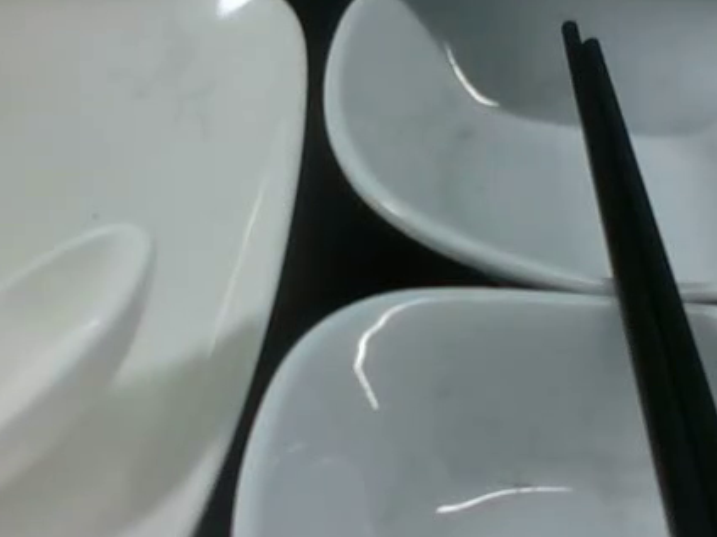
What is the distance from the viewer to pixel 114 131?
0.359 m

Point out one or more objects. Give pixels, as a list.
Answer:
- chopsticks [644, 304]

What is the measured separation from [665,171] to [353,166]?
3.46 inches

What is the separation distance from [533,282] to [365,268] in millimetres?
40

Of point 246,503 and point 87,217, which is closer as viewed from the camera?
point 246,503

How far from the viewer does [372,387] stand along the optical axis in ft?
0.935

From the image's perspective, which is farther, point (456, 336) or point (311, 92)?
point (311, 92)

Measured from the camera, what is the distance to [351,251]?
330 mm

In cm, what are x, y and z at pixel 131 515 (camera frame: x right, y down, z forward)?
(-4.1, 4.5, 27.6)

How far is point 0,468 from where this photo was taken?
0.929 ft

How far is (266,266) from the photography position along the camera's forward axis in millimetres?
314

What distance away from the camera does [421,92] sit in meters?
0.373

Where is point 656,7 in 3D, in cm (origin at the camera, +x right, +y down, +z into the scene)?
(7.5, -6.6, 38.9)

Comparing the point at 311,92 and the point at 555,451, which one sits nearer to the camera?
the point at 555,451

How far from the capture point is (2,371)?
299 mm

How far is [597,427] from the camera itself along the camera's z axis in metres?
0.305

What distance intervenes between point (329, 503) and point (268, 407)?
0.069 feet
